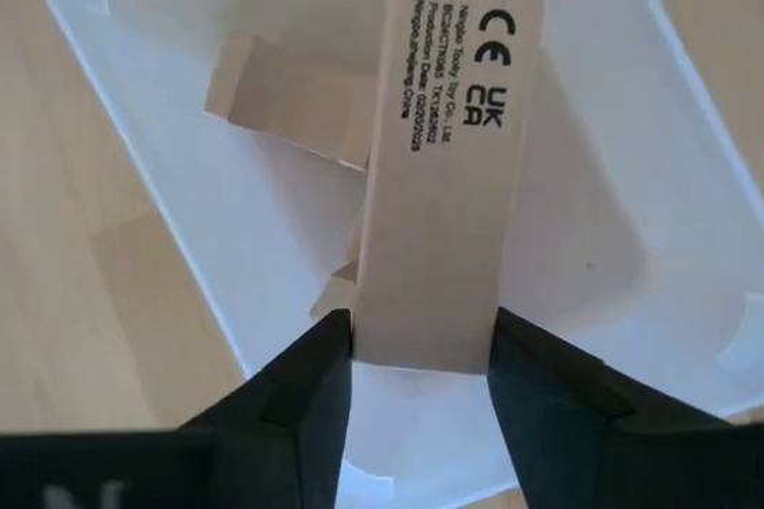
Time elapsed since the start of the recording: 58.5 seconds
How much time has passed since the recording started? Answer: 58.5 seconds have passed since the recording started.
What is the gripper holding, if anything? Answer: A tan cardboard box
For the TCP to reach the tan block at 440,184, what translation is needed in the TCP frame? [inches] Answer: right 0.1, up 1.5, back 0.3
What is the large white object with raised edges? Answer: A white bin or tray
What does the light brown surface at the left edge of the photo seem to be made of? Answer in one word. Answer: Wood
